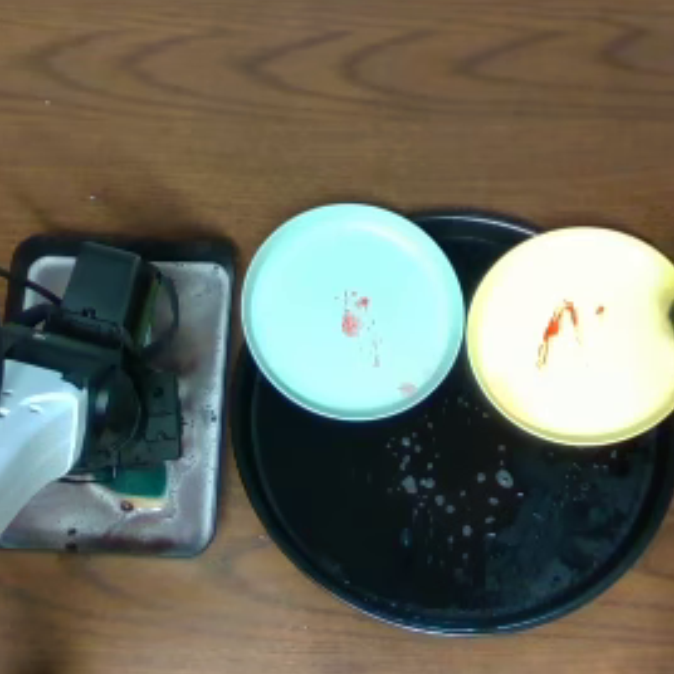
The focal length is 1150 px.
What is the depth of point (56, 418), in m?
0.60
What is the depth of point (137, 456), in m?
0.81
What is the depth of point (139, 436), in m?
0.80
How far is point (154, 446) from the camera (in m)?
0.81
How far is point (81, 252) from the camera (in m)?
0.71
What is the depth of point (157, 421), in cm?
81.7
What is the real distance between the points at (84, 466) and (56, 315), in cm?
15.2
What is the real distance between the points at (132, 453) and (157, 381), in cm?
5.5
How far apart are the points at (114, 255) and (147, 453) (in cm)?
16.6
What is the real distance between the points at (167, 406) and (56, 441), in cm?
21.7
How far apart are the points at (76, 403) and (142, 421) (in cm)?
18.6
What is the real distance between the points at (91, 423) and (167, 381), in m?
0.17
